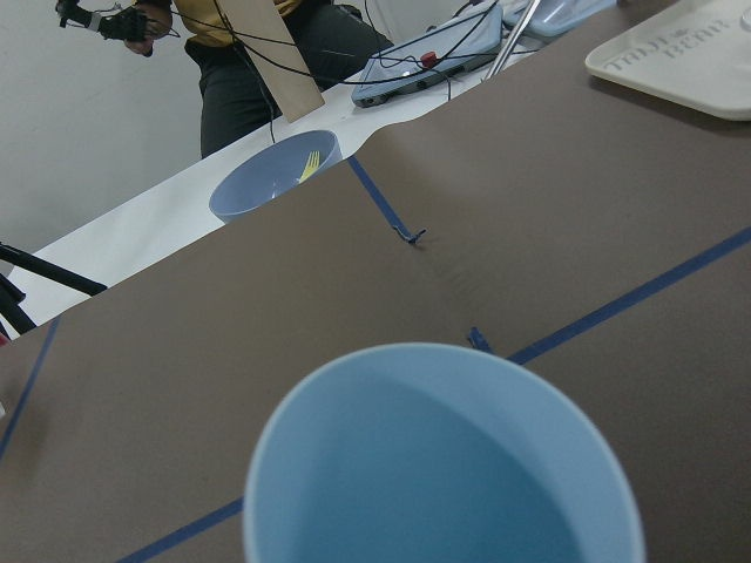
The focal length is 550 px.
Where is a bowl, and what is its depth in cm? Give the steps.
Location: (272, 170)
Edges: (209, 207), (336, 136)
Apparent size = sqrt((336 - 209)^2 + (207 - 136)^2) = 145 px
True size: about 19.6 cm
Distance from the camera = focal length * true size / apparent size = 550 * 19.6 / 145 = 74.3 cm
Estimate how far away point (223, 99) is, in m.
1.38
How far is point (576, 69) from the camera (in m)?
0.56
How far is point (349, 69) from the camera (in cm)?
129.0
